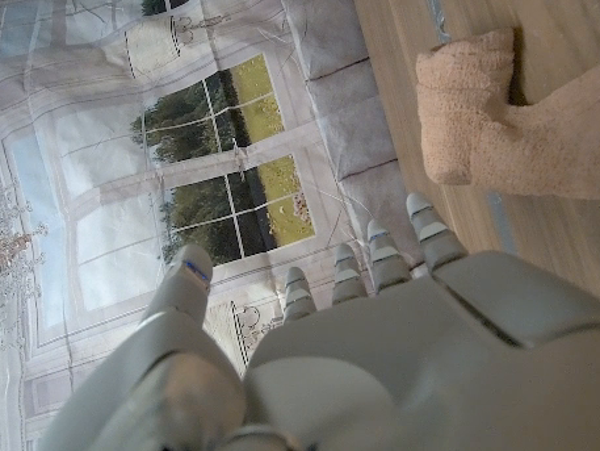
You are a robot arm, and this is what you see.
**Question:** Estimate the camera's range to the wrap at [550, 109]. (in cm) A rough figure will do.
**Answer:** 15 cm

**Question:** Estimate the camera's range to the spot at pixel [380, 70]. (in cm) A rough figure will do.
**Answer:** 47 cm

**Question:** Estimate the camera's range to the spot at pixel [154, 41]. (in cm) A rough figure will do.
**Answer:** 61 cm

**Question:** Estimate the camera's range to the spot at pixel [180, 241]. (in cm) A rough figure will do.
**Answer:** 49 cm

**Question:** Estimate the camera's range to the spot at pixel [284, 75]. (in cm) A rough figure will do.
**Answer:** 55 cm

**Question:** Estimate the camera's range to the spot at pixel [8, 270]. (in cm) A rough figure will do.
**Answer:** 61 cm

